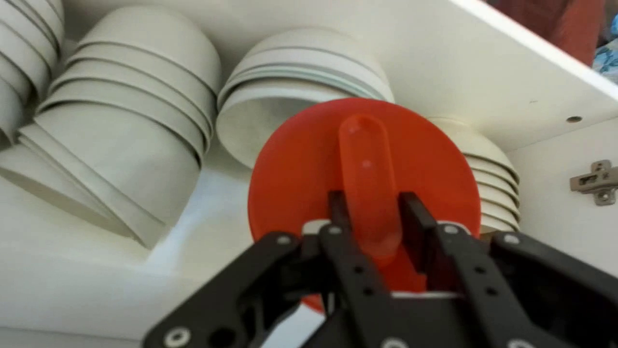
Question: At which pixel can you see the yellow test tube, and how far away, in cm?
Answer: I can't see the yellow test tube here.

Question: distance from the metal hinge at (598, 184) to point (470, 138)?
Answer: 13.5 cm

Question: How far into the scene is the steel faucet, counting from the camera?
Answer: I can't see the steel faucet here.

Question: Find the round red lid and give the pixel.
Answer: (299, 164)

